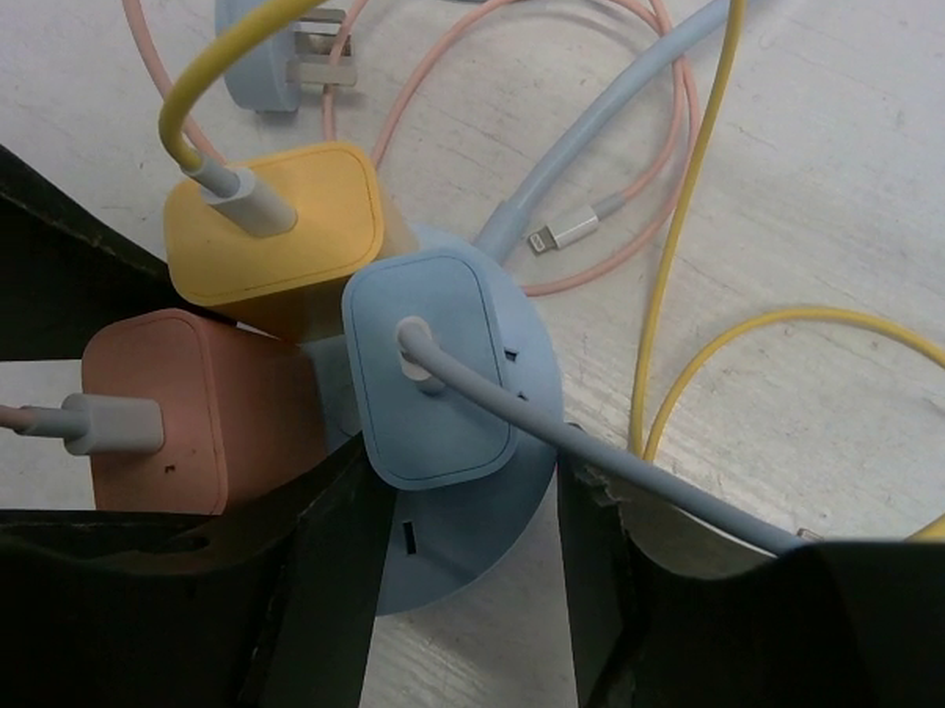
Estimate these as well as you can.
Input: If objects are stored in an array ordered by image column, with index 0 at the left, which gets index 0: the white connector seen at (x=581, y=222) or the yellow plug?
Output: the yellow plug
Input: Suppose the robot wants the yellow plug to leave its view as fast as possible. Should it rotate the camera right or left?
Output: right
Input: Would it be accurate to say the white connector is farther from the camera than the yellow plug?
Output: yes
